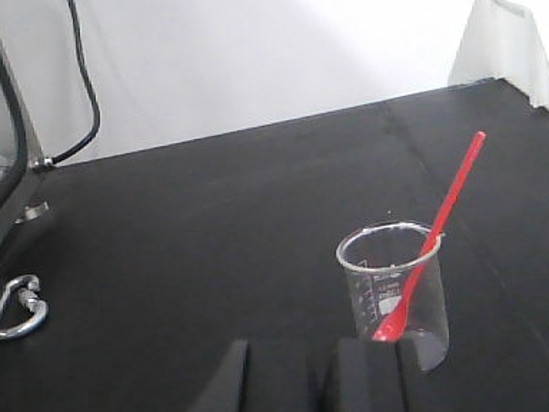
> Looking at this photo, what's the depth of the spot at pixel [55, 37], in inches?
about 34.3 in
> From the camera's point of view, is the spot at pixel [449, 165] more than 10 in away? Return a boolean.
true
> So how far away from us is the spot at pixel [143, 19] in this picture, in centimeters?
about 86.3 cm
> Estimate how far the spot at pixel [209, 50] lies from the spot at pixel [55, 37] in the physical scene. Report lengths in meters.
about 0.181 m
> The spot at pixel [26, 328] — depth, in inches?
about 21.2 in
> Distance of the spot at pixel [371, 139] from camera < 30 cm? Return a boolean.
false
